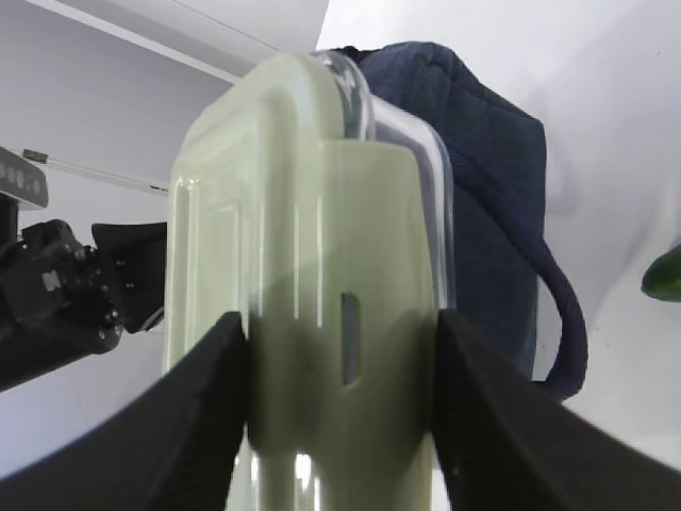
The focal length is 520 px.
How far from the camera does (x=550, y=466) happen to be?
0.063m

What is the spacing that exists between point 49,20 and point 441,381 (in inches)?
55.56

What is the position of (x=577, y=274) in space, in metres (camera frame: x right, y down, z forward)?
(0.168, 0.027, 0.377)

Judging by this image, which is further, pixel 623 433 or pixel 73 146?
pixel 73 146

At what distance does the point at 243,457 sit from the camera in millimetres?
114

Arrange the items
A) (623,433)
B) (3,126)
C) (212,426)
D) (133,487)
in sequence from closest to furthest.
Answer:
(133,487) → (212,426) → (623,433) → (3,126)

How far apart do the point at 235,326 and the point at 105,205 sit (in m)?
1.354

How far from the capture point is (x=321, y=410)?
10.5cm

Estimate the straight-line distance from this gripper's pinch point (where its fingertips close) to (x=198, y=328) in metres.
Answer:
0.053

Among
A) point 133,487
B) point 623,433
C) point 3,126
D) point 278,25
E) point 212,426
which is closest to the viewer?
point 133,487

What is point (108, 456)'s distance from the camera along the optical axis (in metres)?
0.066

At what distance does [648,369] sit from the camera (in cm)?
32.6

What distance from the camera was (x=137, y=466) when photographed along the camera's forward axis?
0.064m

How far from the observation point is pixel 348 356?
0.103 m

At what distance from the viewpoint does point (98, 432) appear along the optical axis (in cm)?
7.3

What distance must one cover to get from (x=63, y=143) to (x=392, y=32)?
0.972 metres

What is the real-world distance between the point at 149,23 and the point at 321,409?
1.087m

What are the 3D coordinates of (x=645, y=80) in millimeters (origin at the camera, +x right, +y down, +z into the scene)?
(211, -109, 367)

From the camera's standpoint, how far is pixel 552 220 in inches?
15.79

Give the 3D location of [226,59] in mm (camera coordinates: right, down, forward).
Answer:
(-249, -378, 1121)

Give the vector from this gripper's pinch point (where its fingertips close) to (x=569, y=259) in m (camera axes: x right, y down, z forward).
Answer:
(0.167, -0.009, 0.262)

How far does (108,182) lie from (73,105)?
0.643 feet

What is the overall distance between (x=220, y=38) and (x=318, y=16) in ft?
0.815

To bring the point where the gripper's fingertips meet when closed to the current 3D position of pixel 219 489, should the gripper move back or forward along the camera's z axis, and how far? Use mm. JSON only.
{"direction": "back", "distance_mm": 29}

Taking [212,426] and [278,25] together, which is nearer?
[212,426]

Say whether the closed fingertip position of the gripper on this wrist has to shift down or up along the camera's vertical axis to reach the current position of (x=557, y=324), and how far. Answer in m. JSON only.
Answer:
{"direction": "down", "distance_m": 0.037}

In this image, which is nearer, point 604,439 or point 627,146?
point 604,439
